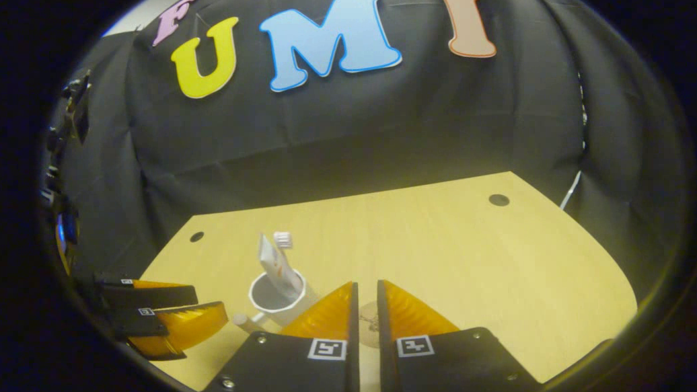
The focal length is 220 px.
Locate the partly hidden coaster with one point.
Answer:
(369, 323)

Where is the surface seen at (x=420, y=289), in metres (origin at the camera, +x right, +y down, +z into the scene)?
(0.112, 0.171, 0.302)

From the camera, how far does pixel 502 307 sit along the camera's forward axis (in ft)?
0.71

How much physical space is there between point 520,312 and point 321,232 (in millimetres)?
458

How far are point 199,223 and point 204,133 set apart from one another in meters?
0.37

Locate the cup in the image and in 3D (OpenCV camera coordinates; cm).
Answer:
(275,296), at (-10.1, 15.4, 25.1)

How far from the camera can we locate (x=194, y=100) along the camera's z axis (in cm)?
51.6

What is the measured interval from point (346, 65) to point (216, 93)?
16.30 inches

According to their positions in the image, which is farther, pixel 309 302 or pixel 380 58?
pixel 380 58

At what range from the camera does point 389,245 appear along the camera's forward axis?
16.56 inches

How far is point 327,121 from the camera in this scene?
0.54 metres

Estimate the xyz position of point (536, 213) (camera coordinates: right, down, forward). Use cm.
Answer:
(44.2, 5.1, 36.5)

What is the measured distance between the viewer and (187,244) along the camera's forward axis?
1.733 feet

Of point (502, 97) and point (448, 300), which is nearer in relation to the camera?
point (448, 300)

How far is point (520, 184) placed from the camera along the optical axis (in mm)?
497

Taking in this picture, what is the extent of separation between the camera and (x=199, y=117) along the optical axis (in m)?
0.55

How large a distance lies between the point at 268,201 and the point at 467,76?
761 mm

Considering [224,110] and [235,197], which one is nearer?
[224,110]

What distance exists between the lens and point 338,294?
12.5cm
